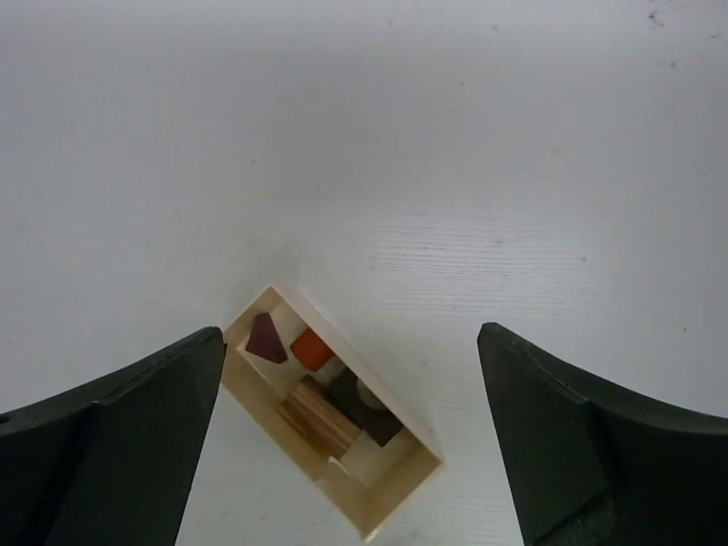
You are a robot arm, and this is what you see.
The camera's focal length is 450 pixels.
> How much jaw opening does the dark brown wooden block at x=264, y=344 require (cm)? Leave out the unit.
2.8
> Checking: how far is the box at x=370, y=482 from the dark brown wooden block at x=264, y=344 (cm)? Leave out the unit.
13.6
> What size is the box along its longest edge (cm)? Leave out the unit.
17.7
